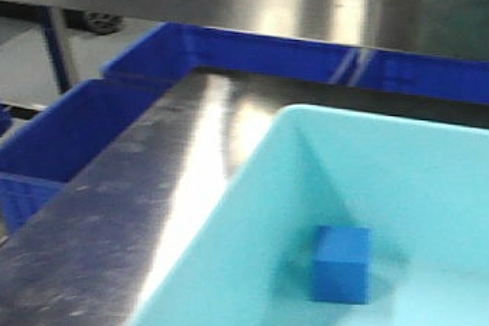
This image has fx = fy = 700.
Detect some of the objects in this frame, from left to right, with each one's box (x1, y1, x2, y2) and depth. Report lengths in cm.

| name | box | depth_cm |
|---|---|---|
| blue plastic crate | [102, 24, 357, 94] | 143.3 |
| blue cube | [312, 227, 371, 303] | 40.9 |

